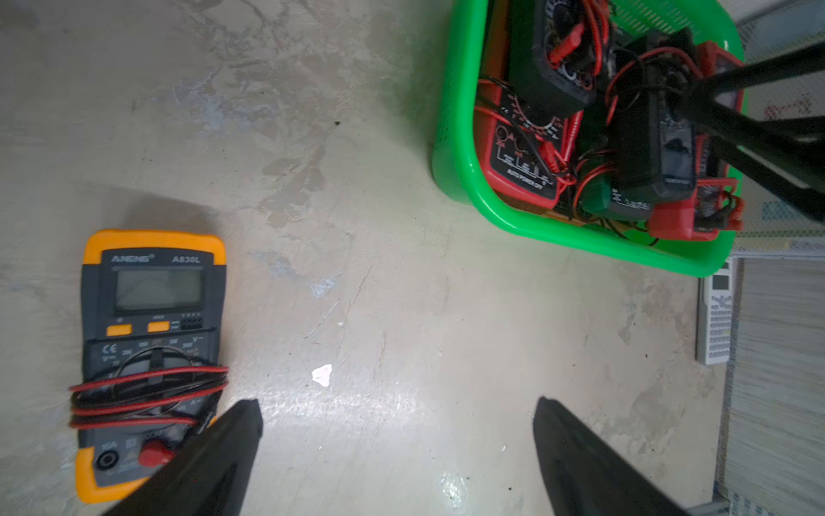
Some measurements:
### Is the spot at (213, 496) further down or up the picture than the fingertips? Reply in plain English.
The spot at (213, 496) is further down in the picture.

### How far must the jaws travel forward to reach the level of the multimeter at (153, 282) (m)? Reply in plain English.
I'd say 0.082 m.

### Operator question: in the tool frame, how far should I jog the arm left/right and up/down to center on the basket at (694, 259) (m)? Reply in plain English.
The gripper should go 0.316 m right and 0.059 m down.

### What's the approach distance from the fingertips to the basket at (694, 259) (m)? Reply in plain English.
Around 0.207 m forward.

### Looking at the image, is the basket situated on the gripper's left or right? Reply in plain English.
Looks like right.

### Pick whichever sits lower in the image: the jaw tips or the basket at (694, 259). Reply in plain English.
The jaw tips are lower in the image.

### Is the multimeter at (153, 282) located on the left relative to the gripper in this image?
yes

